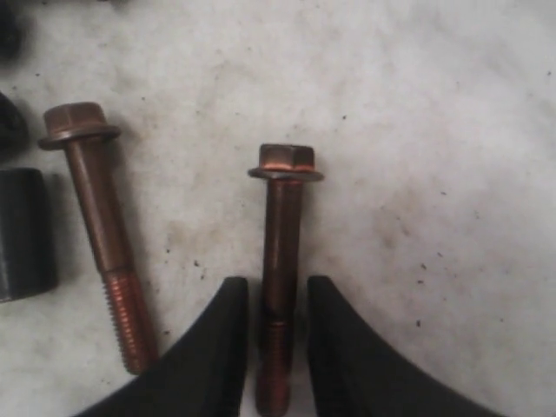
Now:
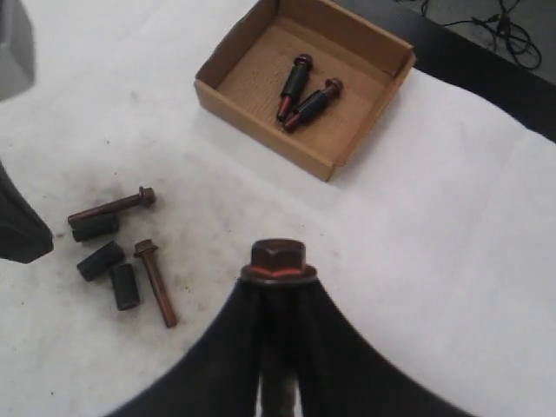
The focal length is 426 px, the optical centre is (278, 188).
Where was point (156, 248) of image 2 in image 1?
[117, 132]
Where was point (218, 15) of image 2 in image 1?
out of view
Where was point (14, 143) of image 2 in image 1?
out of view
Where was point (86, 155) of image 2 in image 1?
out of view
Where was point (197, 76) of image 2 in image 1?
out of view
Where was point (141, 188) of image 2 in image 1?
out of view
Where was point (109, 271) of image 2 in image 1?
out of view
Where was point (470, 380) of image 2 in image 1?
out of view
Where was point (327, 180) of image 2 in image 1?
out of view
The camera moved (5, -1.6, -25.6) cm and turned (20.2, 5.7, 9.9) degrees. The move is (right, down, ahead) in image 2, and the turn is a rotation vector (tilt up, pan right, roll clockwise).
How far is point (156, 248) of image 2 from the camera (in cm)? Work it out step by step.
In image 1: (117, 132)
Lens distortion: small
Without the rotation = (117, 132) rotated by (-20.2, -5.7, -9.9) degrees = (67, 319)
Parallax in x = 67 − 156 = -89 px
Pixels from centre = 67 − 278 = -211 px
Depth = (focal length × move right − pixels from centre × move ahead) ÷ parallax = (426 × 5 − (-211) × (-25.6)) ÷ (-89) = (2130 − 5401.6) ÷ (-89) = -3271.6 ÷ (-89) = 36.8 cm
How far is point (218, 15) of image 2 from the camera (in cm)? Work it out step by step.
In image 1: out of view, so can't triangulate
Estimated depth ≈ 46.5 cm
